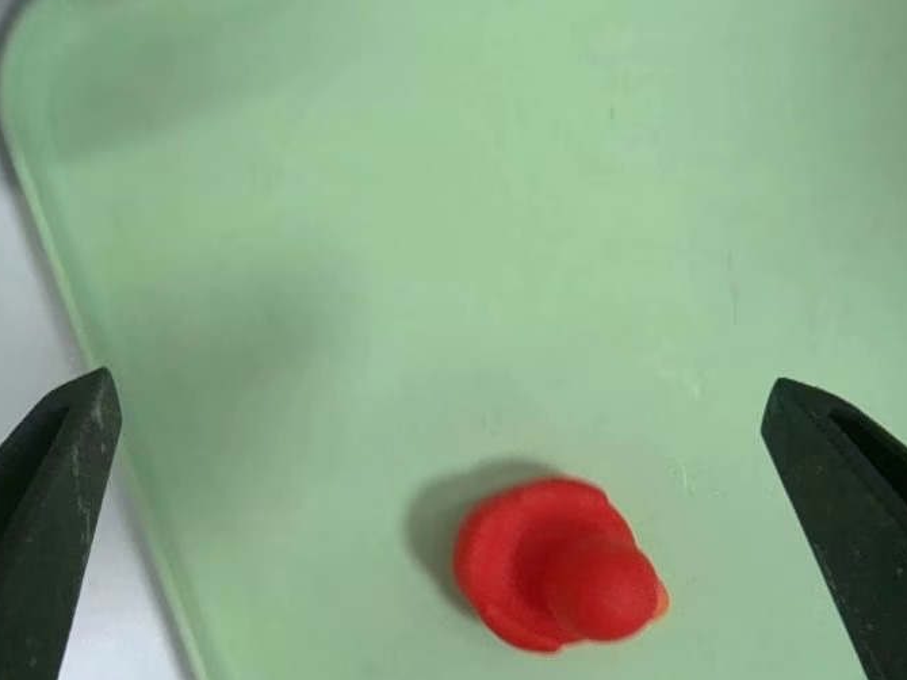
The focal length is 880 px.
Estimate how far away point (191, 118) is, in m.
0.232
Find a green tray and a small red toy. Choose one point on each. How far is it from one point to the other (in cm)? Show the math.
Green tray: pixel (483, 190), depth ≈ 24.0 cm
Small red toy: pixel (555, 573), depth ≈ 21.4 cm
Offset across the image ≈ 10.2 cm
Depth offset = 24.0 - 21.4 = 2.6 cm
Straight-line distance = √(offset across the image² + depth offset²) = √(10.2² + 2.6²) = 10.5 cm
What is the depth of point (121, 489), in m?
0.237
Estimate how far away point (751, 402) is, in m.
0.250
